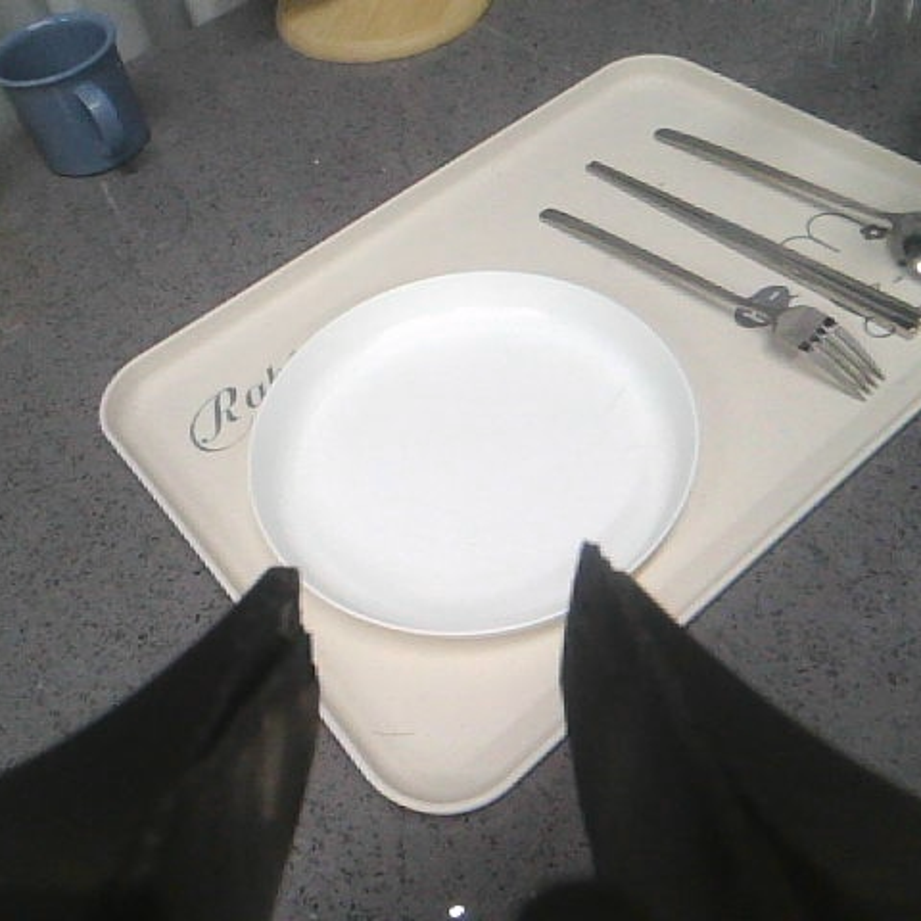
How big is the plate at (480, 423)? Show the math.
True size ≈ 18.2 cm
Edge pixels: (250, 454), (695, 454)
Size in pixels = 695 - 250 = 445 px
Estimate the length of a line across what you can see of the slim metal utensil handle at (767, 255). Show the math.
True size ≈ 16.5 cm
Edge pixels: (616, 185), (919, 326)
Size in pixels = √((919 - 616)² + (326 - 185)²) = 334 px
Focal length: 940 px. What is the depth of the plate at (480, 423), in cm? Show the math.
Distance = focal length × true size / size in pixels = 940 × 18.2 / 445 = 38.4 cm
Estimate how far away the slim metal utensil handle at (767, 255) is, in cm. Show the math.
Distance = focal length × true size / size in pixels = 940 × 16.5 / 334 = 46.4 cm
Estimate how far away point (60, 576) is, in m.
0.391
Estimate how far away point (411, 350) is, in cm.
43.8
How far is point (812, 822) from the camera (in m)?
0.068
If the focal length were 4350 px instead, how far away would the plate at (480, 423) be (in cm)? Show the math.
Distance = focal length × true size / size in pixels = 4350 × 18.2 / 445 = 177.9 cm
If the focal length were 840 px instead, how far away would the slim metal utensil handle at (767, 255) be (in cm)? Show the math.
Distance = focal length × true size / size in pixels = 840 × 16.5 / 334 = 41.5 cm
